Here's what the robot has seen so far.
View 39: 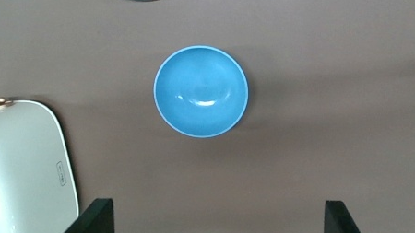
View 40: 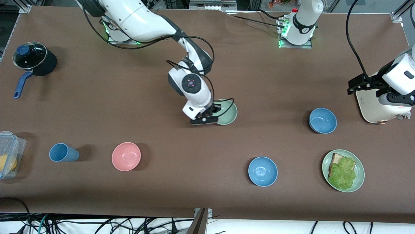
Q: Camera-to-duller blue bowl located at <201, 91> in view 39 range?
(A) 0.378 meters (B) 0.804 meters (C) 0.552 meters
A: C
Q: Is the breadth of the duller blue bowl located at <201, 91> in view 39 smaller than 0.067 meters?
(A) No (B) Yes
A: A
